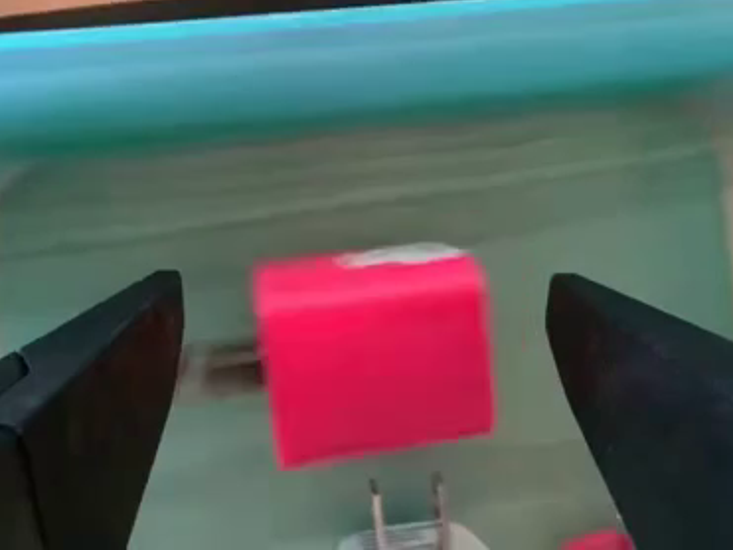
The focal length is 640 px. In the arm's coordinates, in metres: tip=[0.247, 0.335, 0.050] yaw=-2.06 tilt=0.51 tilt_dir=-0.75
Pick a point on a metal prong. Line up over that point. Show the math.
Metal prong: pixel (439, 481)
Where the gripper would land: (363, 311)
Gap right in the image ≈ 0.024 m
Gap up in the image ≈ -0.038 m
Image right, in the arm's axes = (cos(yaw), sin(yaw)) = (cos(-2.06), sin(-2.06)) = (-0.470, -0.883)
Image up, in the arm's axes = (-sin(yaw), cos(yaw)) = (0.883, -0.470)
Move = gap right × image right + gap up × image up = 0.024 × (-0.470, -0.883) + (-0.038) × (0.883, -0.470) = (-0.045, -0.003) m
New position = tip + move = (0.247, 0.335) + (-0.045, -0.003) = (0.202, 0.332) m
Distance to move = √((-0.045)² + (-0.003)²) = 0.045 m
Already lined up (within 0.02 m)? 0.045 ≥ 0.02, so no
